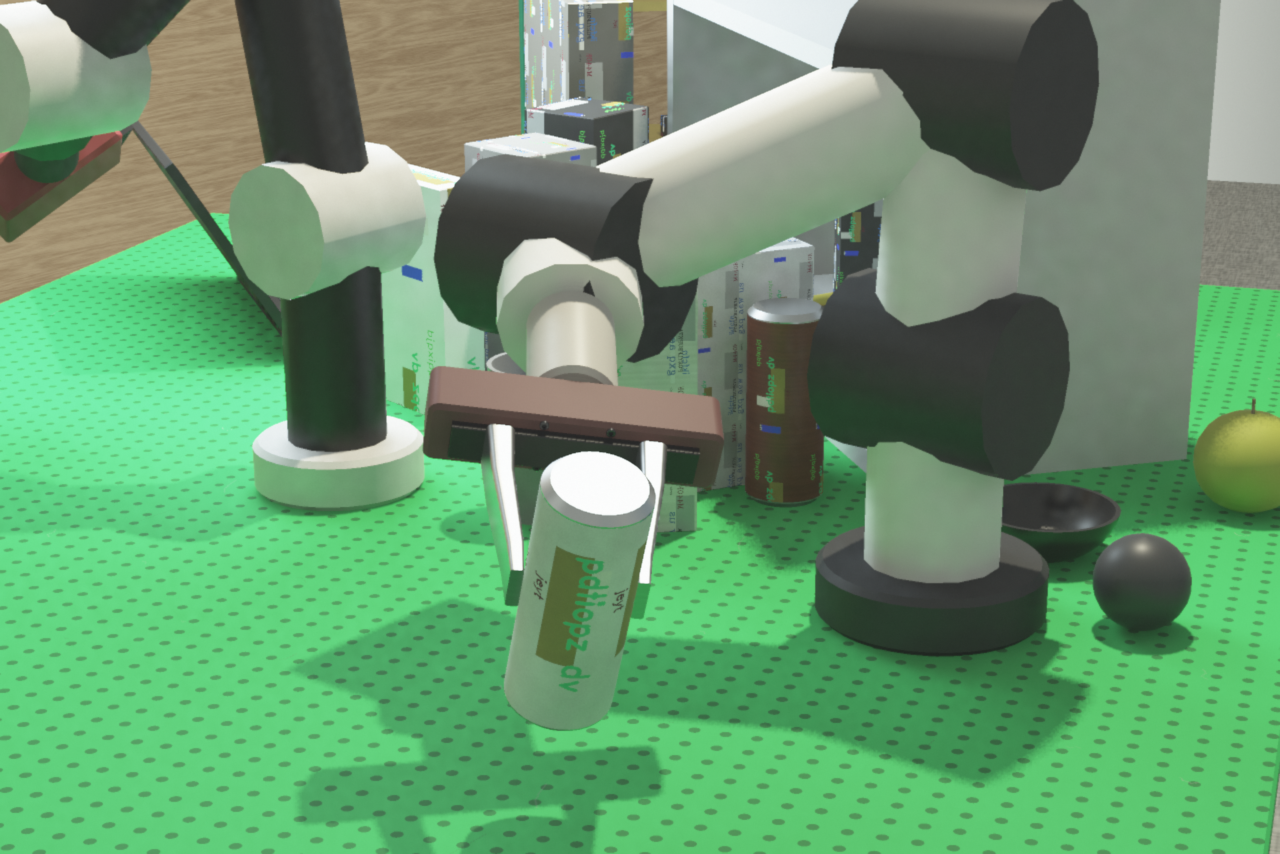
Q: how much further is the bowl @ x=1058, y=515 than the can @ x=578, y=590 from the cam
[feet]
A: 1.5 ft.
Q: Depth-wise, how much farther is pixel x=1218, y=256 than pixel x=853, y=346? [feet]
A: 13.0 ft.
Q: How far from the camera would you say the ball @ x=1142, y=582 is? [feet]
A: 4.2 ft.
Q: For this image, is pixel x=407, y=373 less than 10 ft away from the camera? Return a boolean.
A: True
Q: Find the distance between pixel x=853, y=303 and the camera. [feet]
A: 4.2 ft.
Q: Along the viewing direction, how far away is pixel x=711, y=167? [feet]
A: 4.1 ft.
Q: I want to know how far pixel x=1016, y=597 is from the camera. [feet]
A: 4.2 ft.
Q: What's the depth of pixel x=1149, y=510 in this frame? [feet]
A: 5.0 ft.
